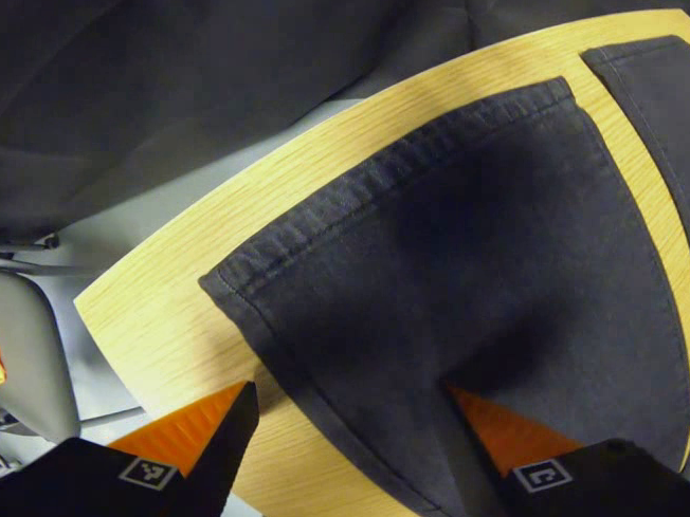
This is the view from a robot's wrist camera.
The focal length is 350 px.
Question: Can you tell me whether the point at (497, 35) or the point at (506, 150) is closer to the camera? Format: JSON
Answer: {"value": "point at (506, 150)"}

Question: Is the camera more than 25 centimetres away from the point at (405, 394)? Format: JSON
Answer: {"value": false}

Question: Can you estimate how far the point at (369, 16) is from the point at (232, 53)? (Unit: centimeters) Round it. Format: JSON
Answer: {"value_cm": 26}

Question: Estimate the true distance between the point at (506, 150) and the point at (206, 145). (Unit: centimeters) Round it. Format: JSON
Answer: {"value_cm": 74}

